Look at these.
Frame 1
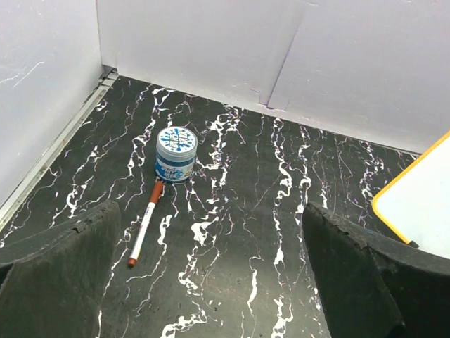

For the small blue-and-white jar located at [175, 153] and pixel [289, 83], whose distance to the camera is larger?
pixel [289, 83]
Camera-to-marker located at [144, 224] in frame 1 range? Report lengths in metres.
0.434 meters
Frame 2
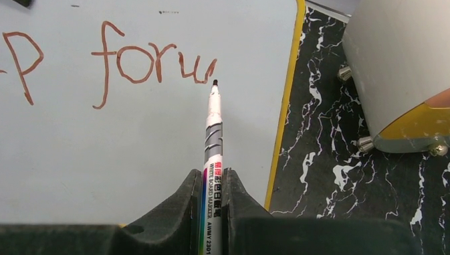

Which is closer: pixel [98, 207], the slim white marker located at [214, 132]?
the slim white marker located at [214, 132]
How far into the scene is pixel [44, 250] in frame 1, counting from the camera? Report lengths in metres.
0.083 meters
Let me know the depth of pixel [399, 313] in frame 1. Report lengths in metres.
0.072 meters
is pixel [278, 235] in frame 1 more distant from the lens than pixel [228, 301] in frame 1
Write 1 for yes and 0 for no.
1
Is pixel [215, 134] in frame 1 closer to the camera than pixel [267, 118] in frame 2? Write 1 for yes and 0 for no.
0
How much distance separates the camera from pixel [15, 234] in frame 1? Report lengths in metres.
0.388 meters
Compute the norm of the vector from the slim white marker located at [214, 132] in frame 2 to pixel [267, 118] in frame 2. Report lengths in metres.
0.130 meters
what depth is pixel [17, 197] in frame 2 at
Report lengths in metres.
0.305 meters
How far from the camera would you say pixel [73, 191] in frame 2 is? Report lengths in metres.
0.315 meters
